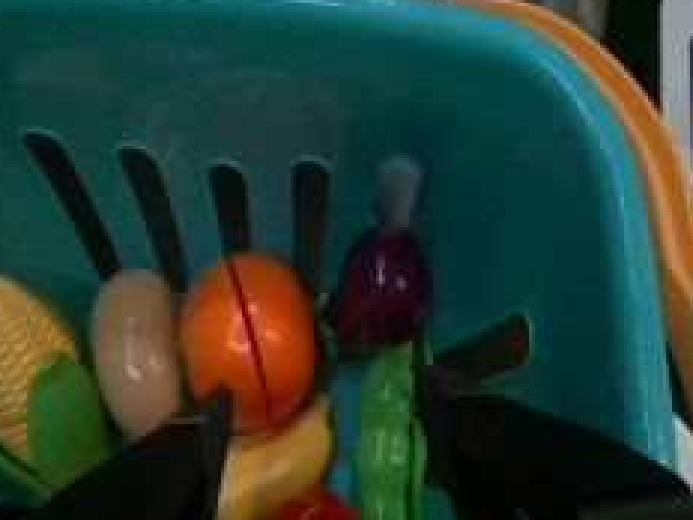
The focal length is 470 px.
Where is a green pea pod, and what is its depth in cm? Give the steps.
Location: (392, 449)
Edges: (356, 476), (422, 476)
Apparent size = 422 − 356 = 66 px
Actual size ≈ 2.7 cm
Distance from the camera = focal length × actual size ÷ apparent size = 470 × 2.7 ÷ 66 = 19.2 cm
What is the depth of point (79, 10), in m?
0.125
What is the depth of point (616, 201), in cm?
11.5
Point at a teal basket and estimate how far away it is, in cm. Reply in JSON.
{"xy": [91, 121], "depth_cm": 15.5}
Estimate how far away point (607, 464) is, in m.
0.081
